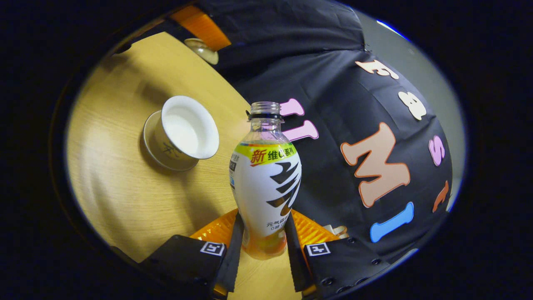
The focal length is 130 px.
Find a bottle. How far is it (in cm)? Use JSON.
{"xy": [266, 179], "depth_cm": 8.5}
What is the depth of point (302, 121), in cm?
68.2
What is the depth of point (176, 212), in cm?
12.2
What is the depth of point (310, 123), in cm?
65.5
